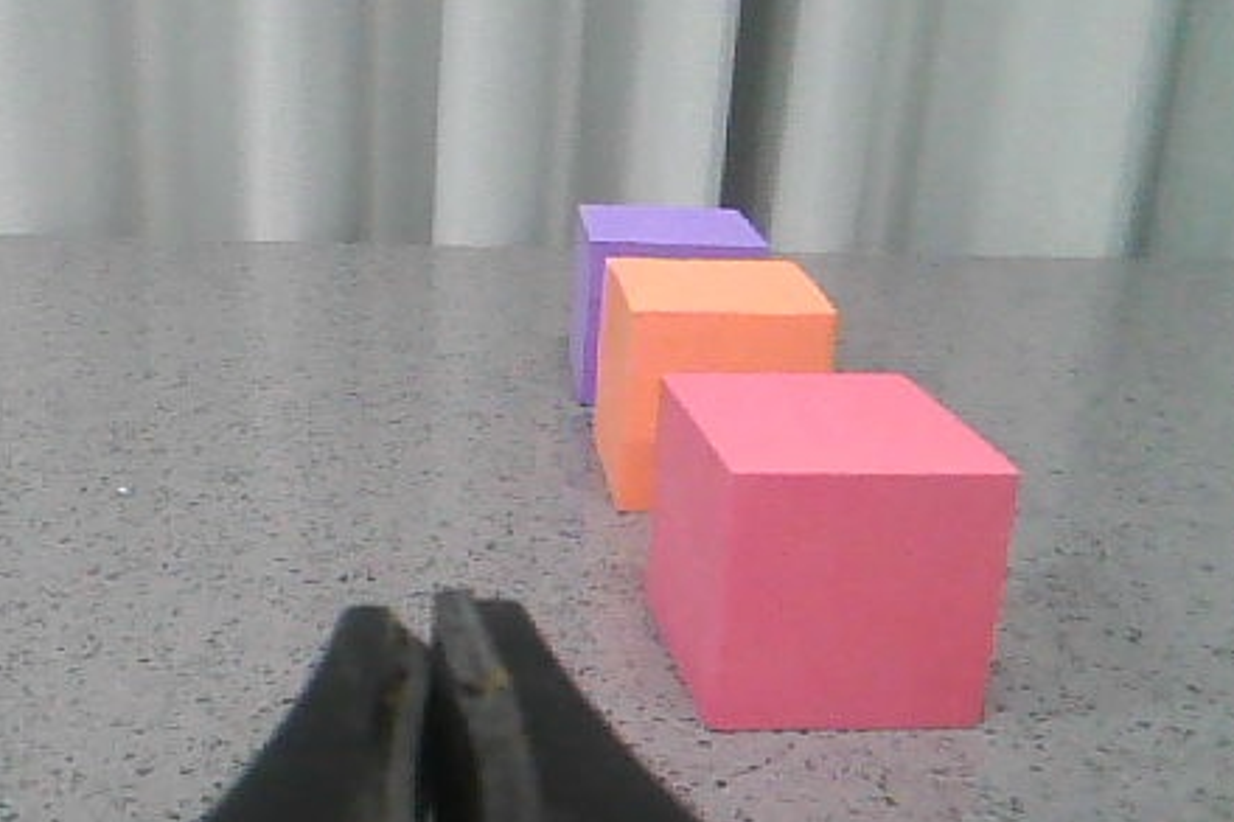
Measured across, the red-pink cube at <831, 511> comes to 0.082 m.
Along the camera's viewing axis, the orange cube at <677, 315> is 0.385 m out.
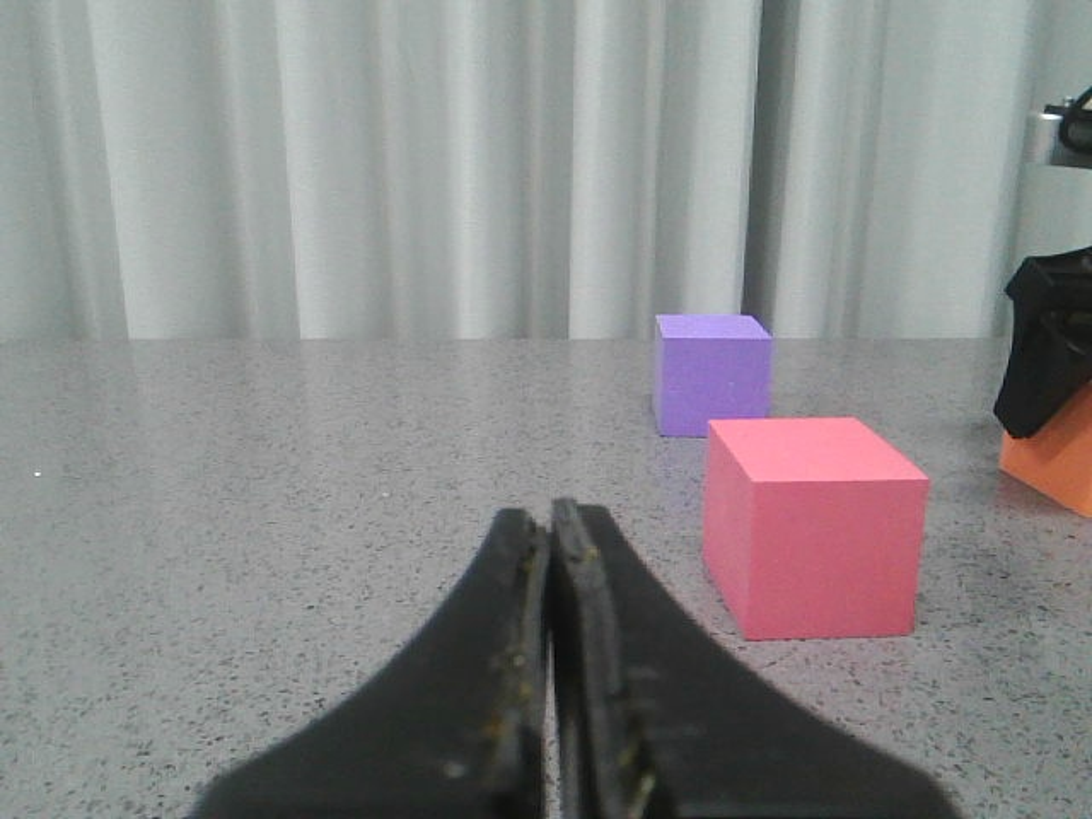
Along the camera's viewing axis, the purple cube at <710, 357> is 0.475 m out.
